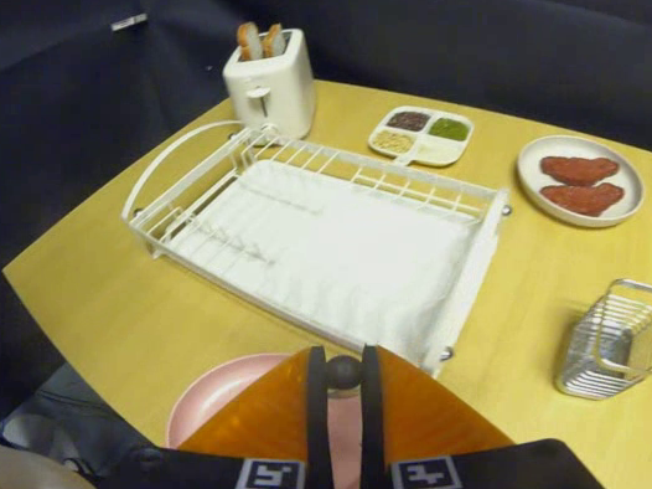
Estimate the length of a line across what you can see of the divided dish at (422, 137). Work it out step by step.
Physical size ≈ 16.1 cm
Edges: (372, 132), (469, 141)
Size in the image = sqrt((469 - 372)^2 + (141 - 132)^2) = 97 px
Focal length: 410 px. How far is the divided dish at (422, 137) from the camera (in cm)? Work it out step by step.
Depth = focal length * physical size / size in the image = 410 * 16.1 / 97 = 68.1 cm
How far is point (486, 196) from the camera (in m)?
0.435
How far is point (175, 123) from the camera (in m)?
1.071
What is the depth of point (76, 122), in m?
0.833
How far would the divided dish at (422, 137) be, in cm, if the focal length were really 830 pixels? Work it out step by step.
Depth = focal length * physical size / size in the image = 830 * 16.1 / 97 = 137.8 cm
